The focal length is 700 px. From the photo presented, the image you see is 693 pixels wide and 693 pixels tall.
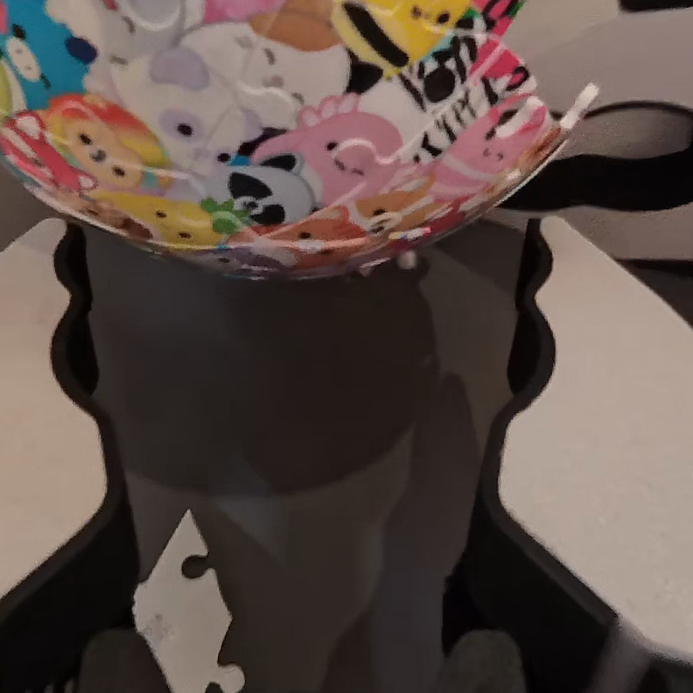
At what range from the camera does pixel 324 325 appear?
7.18 inches

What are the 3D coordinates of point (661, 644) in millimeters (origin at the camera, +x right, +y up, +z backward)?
(26, -24, -65)

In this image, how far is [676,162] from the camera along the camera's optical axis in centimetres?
17.0

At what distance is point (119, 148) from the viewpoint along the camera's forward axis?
8.1 cm

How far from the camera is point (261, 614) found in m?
0.169

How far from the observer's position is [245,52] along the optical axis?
0.230 feet

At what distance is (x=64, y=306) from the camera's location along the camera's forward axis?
9.7 cm

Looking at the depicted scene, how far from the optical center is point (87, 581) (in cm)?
7.1

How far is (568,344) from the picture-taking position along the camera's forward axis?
3.74 inches

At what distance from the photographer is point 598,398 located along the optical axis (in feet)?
0.285
